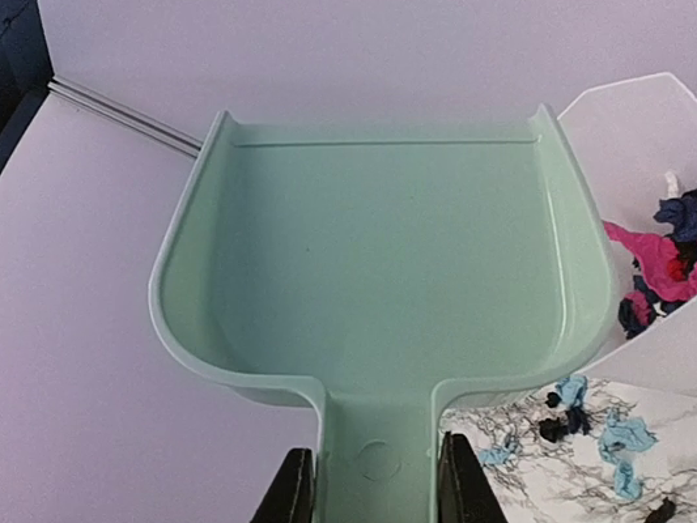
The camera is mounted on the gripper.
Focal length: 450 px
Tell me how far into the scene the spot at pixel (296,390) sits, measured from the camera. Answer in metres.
I'd say 0.101 metres.
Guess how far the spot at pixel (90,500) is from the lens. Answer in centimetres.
Maybe 65.8 centimetres.
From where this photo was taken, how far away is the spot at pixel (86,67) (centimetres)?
The camera is 70.1 centimetres from the spot at pixel (86,67).
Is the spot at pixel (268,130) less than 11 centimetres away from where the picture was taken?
no
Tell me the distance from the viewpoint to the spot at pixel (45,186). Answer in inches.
Depth: 28.7 inches.
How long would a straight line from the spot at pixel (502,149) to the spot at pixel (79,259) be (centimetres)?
Just about 80.1 centimetres.
